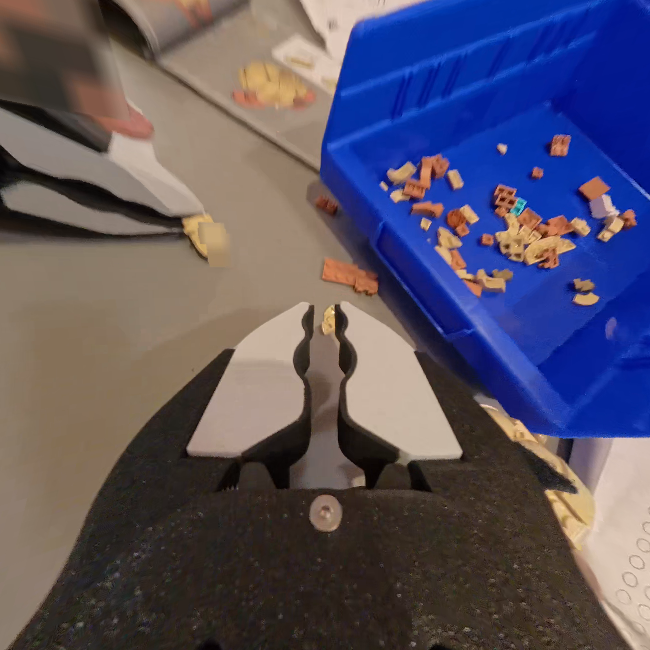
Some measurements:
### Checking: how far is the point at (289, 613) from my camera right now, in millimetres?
39

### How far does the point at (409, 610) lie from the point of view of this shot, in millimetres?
39

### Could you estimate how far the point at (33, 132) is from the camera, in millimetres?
117

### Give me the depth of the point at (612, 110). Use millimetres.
249

